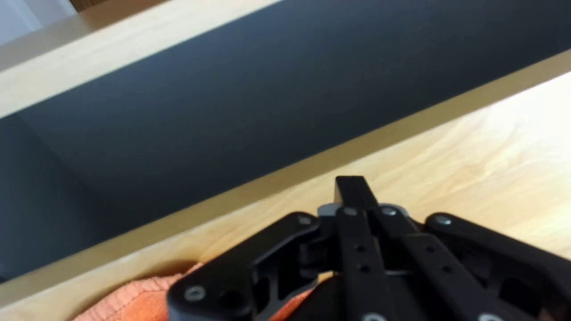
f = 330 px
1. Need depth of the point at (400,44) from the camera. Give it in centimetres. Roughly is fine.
45 centimetres
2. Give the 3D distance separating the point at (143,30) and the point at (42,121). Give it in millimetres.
299 millimetres
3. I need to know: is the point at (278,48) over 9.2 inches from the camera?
yes
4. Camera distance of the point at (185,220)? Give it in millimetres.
214 millimetres
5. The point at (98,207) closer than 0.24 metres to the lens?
no
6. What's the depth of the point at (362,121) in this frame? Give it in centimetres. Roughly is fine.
49 centimetres
